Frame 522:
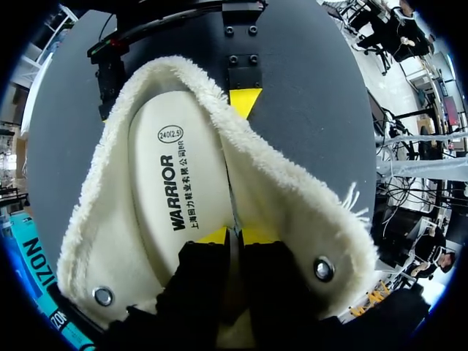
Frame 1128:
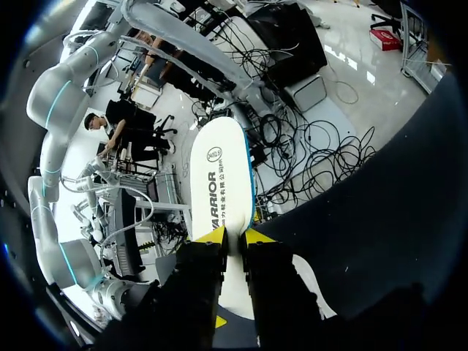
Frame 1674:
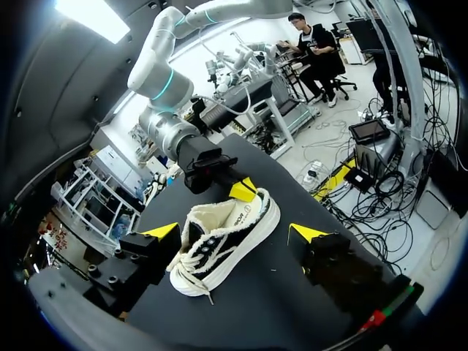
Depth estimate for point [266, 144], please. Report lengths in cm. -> About 184.9 cm
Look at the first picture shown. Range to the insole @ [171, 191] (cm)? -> About 9.3 cm
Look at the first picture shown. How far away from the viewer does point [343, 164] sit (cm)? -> About 12.6 cm
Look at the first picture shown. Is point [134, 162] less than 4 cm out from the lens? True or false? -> False
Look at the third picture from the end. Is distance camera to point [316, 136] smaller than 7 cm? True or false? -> False
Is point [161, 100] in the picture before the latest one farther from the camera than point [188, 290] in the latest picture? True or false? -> True
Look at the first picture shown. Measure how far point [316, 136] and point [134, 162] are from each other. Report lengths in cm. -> About 14.5 cm
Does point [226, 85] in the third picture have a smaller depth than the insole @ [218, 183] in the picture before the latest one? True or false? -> False
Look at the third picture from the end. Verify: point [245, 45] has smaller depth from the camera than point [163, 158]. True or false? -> False
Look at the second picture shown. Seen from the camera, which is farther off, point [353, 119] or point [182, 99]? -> Point [182, 99]
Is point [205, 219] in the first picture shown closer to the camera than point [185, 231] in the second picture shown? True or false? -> True
